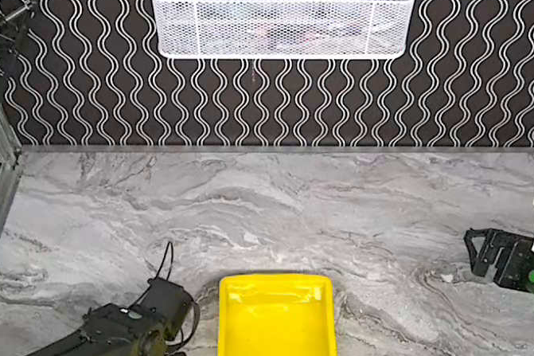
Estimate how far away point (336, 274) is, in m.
1.051
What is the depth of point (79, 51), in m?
1.098
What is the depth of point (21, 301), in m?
1.013
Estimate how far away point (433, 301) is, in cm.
101.2
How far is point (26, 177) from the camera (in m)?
1.194
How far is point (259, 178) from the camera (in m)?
1.184
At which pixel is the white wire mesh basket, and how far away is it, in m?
(237, 8), 0.614 m
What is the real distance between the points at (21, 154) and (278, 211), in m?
0.561
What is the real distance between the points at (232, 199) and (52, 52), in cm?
42.9
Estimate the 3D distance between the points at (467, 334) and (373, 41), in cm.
49.6
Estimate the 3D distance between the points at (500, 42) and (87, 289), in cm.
86.1
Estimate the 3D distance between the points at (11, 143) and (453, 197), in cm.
90.2
